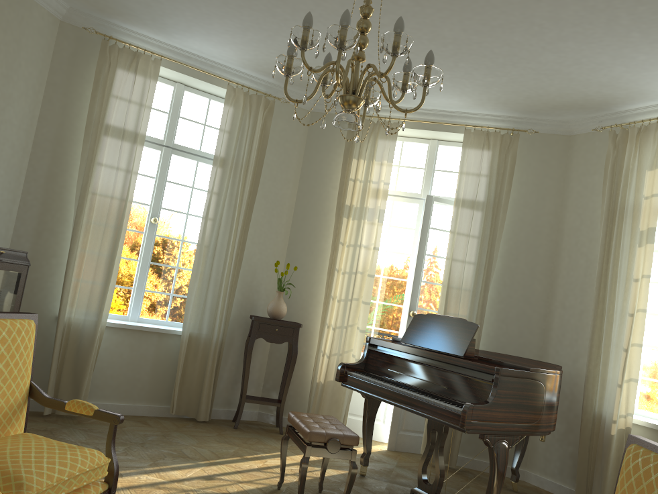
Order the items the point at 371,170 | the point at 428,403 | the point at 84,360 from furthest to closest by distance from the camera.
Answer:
1. the point at 371,170
2. the point at 84,360
3. the point at 428,403

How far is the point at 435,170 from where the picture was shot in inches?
264

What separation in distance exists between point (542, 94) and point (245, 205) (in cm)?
310

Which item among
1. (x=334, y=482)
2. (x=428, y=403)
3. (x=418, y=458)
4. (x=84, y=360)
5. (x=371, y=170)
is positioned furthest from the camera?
(x=371, y=170)

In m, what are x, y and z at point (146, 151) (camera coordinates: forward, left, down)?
(6.12, 1.88, -0.98)

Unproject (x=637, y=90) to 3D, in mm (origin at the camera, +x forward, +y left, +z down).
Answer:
(5077, -2638, -1333)

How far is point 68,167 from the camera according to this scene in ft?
17.8

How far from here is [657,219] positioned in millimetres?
5499

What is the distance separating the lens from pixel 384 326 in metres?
6.61

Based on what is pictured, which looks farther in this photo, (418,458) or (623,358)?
(418,458)

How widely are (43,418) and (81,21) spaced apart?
3.55 metres

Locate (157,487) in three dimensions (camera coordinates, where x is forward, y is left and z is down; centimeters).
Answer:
(393, 113, 159)

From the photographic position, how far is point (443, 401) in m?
4.11

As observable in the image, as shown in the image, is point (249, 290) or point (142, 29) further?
point (249, 290)

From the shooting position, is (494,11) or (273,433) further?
(273,433)

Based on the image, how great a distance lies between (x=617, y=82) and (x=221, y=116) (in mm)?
3933

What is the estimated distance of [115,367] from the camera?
18.6 feet

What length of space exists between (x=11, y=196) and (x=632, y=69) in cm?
525

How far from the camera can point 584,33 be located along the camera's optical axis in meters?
4.29

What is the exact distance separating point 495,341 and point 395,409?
1236 millimetres

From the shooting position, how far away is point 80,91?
548cm

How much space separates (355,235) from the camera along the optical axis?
6301 millimetres

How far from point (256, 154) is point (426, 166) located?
192 centimetres
